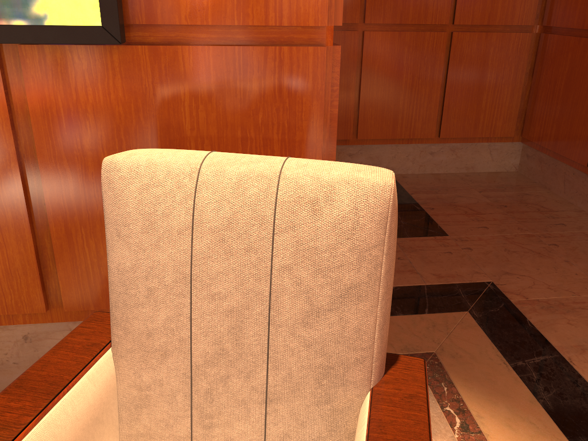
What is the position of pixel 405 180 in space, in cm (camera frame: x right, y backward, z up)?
(83, -377, 14)

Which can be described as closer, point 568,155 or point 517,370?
point 517,370

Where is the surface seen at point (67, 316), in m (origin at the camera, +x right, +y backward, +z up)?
(-0.68, -1.52, -0.35)

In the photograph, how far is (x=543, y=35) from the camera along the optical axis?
357 centimetres

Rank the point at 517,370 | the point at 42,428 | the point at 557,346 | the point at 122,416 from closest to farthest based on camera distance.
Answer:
1. the point at 42,428
2. the point at 122,416
3. the point at 517,370
4. the point at 557,346

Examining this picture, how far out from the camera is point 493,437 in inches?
61.1

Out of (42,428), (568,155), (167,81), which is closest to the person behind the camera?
(42,428)

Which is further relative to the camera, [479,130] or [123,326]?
[479,130]

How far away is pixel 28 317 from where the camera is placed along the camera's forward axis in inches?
59.3

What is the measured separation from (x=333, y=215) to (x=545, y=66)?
10.9 feet

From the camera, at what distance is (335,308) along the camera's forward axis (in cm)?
87

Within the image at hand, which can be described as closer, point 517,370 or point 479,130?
point 517,370

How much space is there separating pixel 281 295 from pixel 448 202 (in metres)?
2.71

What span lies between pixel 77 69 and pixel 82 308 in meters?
0.69

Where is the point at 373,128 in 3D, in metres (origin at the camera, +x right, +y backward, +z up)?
(0.58, -3.70, 0.52)

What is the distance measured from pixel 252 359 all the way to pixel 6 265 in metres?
0.89

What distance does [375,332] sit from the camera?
905 millimetres

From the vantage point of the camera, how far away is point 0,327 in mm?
1524

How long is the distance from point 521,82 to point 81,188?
3341 millimetres

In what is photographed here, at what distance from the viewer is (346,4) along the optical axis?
336cm

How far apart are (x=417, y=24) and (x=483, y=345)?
2334mm

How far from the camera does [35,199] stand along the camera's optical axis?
1.38 metres

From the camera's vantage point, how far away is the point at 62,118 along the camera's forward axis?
50.8 inches
